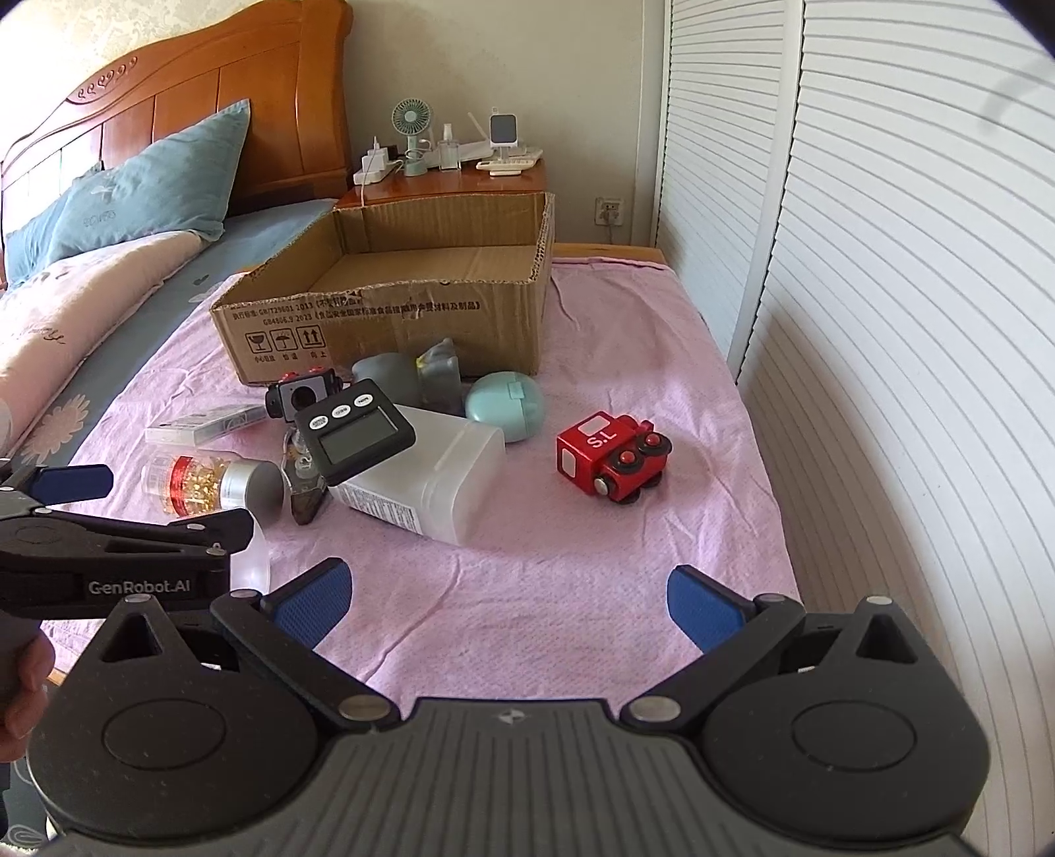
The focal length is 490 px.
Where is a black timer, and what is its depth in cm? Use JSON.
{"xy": [353, 430], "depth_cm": 24.8}
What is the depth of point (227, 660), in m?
0.07
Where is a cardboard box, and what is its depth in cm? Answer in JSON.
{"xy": [390, 251], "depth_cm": 52.6}
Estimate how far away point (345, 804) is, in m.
0.04
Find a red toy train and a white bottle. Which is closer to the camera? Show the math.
Red toy train: at (610, 456), depth ≈ 26.1 cm
White bottle: at (430, 489), depth ≈ 23.4 cm
Compare the depths: 23.4 < 26.1
Closer to the camera: white bottle
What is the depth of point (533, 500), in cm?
27.5
